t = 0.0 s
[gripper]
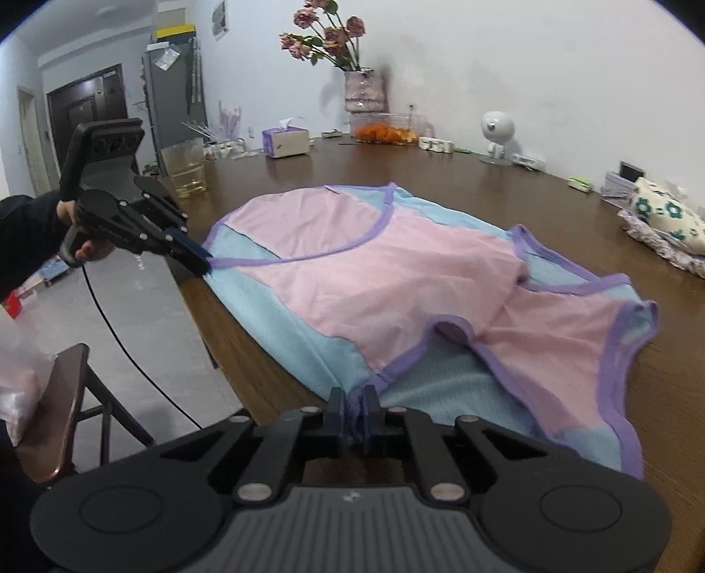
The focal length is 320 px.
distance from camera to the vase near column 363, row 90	87.1 centimeters
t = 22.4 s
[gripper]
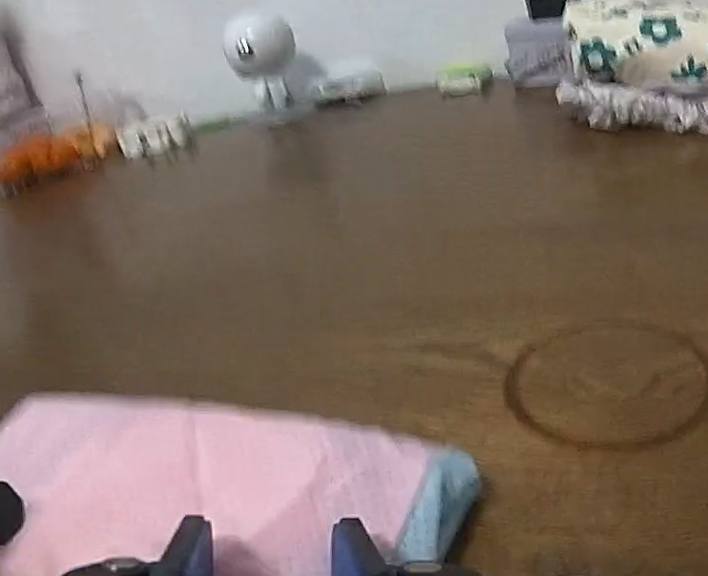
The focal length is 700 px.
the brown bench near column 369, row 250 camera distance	39.1 centimeters
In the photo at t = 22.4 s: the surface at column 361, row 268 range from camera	37.2 centimeters
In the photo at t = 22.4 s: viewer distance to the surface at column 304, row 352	30.5 centimeters
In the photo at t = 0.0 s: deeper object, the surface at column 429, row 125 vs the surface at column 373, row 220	the surface at column 429, row 125
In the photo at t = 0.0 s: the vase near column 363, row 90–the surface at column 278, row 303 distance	96.7 centimeters
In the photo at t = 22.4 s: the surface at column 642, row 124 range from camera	49.5 centimeters
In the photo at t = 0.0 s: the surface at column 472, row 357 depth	19.7 centimeters
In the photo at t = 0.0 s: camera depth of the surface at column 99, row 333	151.1 centimeters
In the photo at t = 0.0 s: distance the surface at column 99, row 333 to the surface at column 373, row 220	193.3 centimeters
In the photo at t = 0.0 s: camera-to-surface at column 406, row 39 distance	73.4 centimeters
